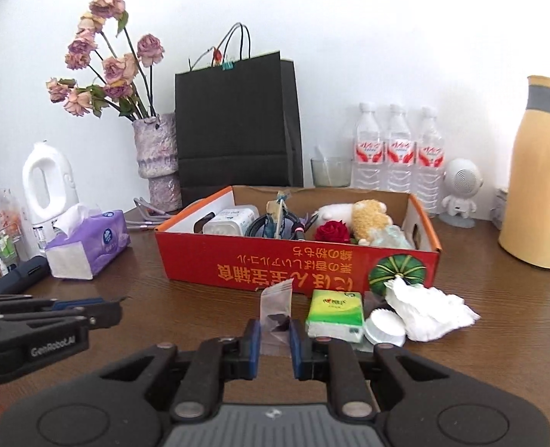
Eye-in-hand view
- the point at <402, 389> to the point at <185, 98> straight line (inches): 24.9
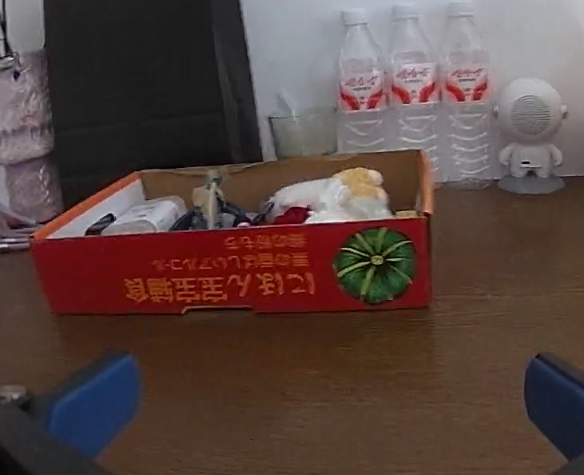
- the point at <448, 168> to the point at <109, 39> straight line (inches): 17.7
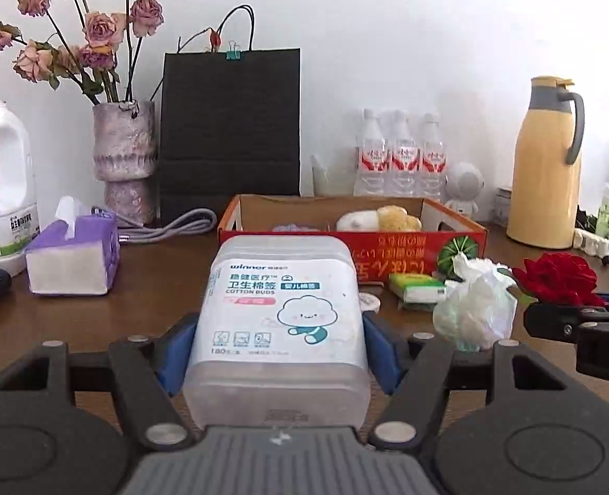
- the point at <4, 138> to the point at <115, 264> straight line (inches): 9.7
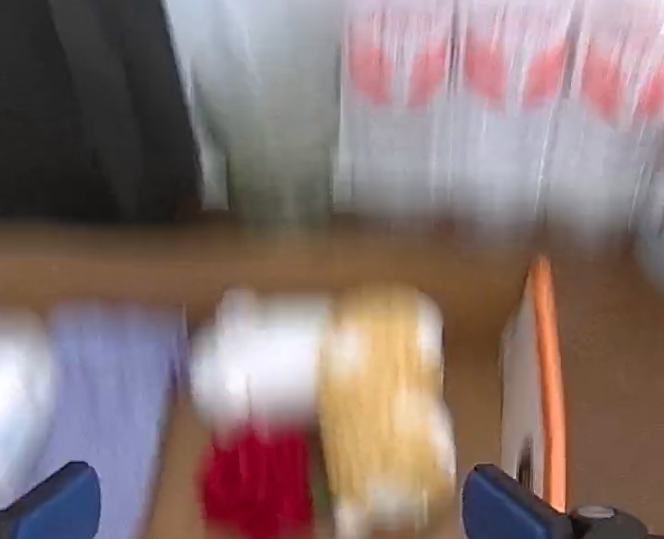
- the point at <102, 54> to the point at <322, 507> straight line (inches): 10.0
